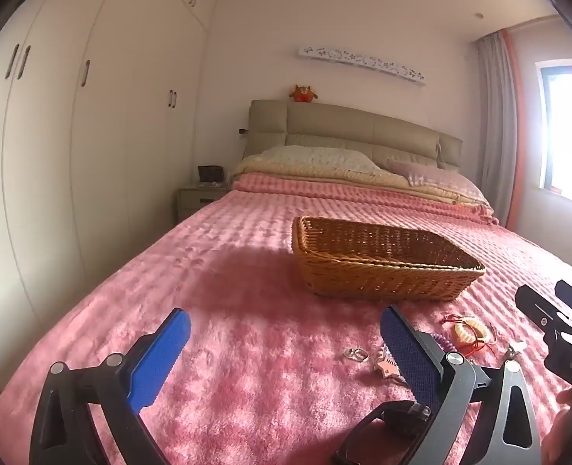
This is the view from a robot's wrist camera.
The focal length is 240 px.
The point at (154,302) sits 23 centimetres from the camera.
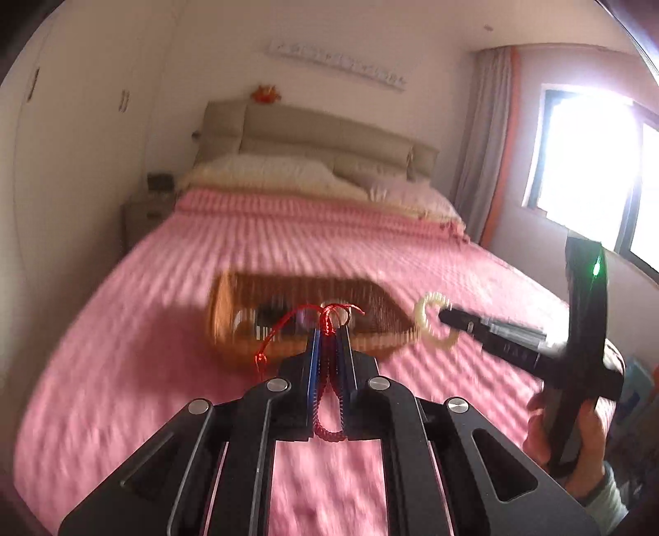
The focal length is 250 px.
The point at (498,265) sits 109 centimetres from the camera.
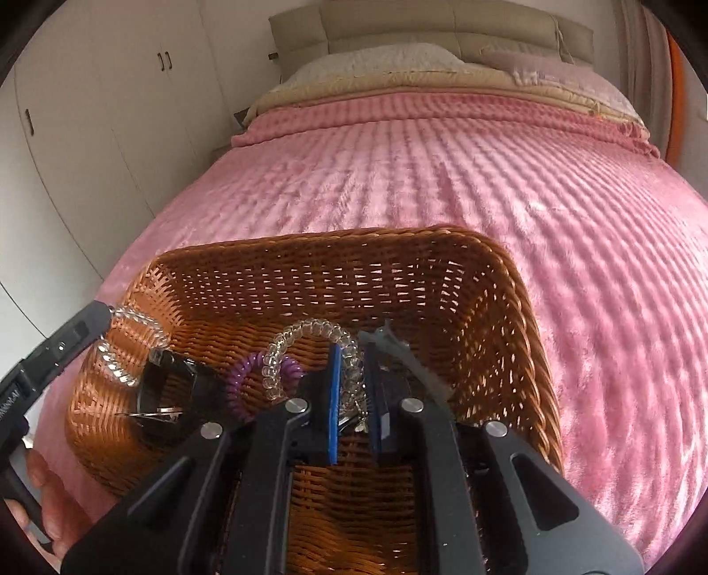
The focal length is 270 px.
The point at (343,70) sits 73 centimetres from the camera.
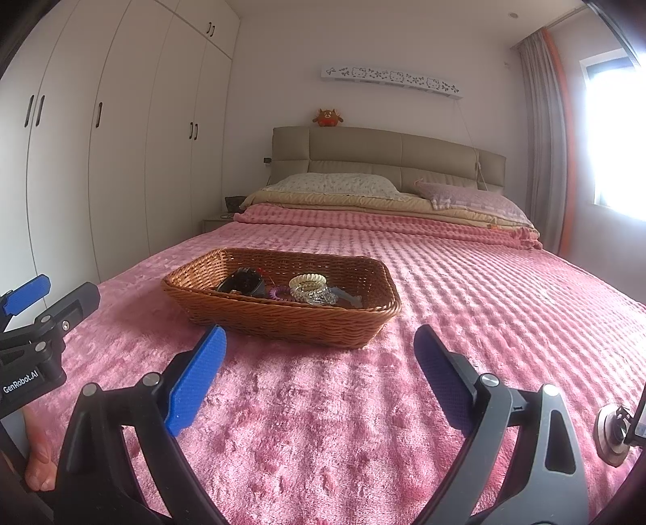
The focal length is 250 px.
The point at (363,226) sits 99 centimetres from the camera.
